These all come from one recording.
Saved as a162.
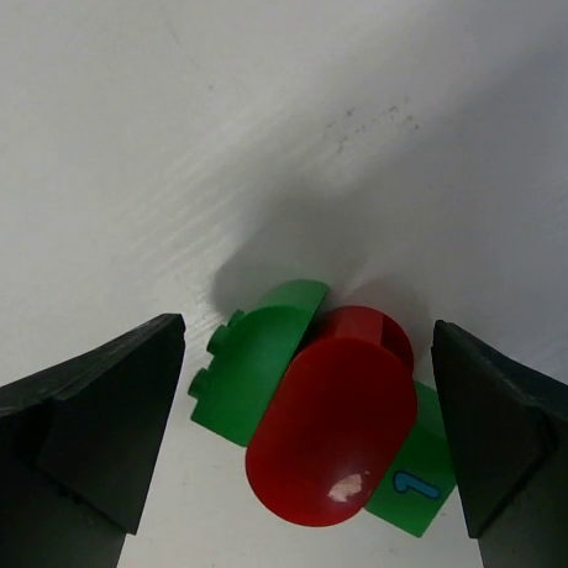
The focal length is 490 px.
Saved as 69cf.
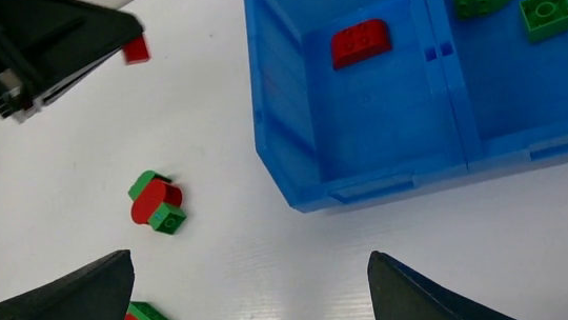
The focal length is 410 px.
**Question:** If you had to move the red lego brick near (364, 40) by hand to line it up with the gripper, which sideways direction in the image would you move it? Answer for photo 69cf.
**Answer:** left

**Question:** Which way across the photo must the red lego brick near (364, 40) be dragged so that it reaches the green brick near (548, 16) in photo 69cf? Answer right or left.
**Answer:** right

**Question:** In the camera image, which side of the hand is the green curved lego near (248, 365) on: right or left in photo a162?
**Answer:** left

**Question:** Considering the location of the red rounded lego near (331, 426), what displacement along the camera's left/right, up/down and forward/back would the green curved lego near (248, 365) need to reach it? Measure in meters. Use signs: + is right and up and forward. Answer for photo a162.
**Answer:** [0.023, -0.015, -0.009]

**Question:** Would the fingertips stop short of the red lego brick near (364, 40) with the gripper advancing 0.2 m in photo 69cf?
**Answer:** yes

